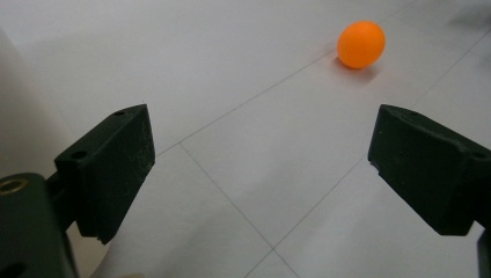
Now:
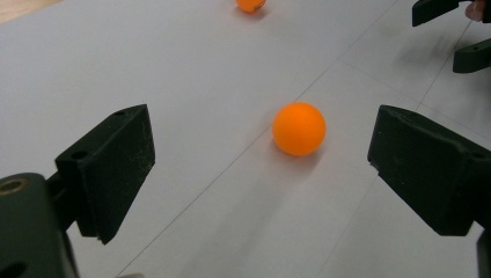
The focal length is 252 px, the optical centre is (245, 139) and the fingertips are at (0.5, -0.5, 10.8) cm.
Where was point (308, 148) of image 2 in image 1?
[369, 56]
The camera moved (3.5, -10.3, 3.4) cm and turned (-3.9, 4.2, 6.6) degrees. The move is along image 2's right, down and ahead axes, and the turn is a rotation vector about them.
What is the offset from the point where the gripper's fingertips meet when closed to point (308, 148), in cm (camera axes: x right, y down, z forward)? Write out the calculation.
Match in image 1: (369, 56)
Lens distortion: small
With the camera's turn undone = (369, 56) rotated by (3.9, -4.2, -6.6) degrees = (339, 27)
Shift in y = 27 - 148 = -121 px
Pixels from centre = 27 - 139 = -112 px
Depth = (focal length * move down - pixels from centre * move ahead) / shift = (252 * (-10.3) - (-112) * 3.4) / (-121) = (-2595.6 - (-380.8)) / (-121) = -2214.8 / (-121) = 18.3 cm
Right of the camera = (x - centre x) * depth / focal length = (308 - 245) * 18.3 / 252 = 4.6 cm
Down from the camera = (y - centre y) * depth / focal length = (148 - 139) * 18.3 / 252 = 0.7 cm
From the fingertips = (right, down, depth) - fingertips = (4.6, 0.7, 18.3) - (0.5, -0.5, 10.8) = (4.1, 1.2, 7.5) cm
Would closing now pinch that exact spot? no
